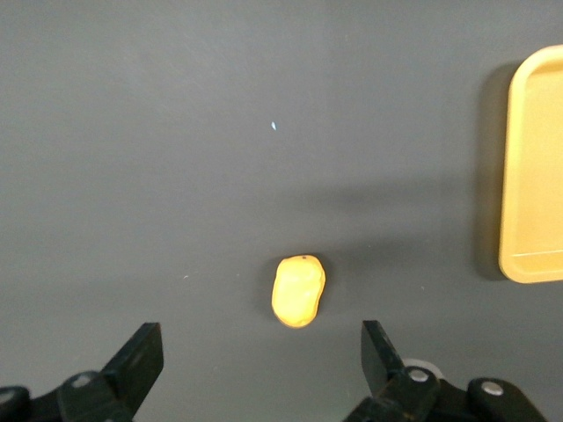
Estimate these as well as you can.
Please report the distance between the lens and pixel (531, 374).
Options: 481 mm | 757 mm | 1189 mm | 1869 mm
481 mm
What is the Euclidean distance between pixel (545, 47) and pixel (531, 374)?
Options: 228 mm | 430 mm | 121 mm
430 mm
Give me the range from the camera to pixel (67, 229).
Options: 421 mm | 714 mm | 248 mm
421 mm
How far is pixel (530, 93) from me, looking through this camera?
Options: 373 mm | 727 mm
373 mm
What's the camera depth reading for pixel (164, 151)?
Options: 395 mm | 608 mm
395 mm
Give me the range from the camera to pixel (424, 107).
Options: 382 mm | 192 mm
382 mm
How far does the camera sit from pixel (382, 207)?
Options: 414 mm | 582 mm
414 mm
